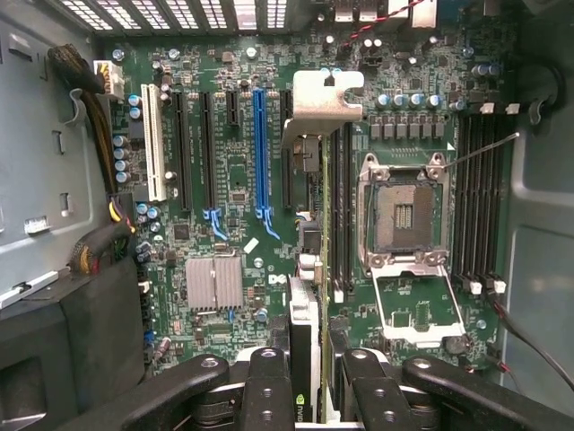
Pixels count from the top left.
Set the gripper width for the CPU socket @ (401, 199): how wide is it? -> Just about 3.1 inches.
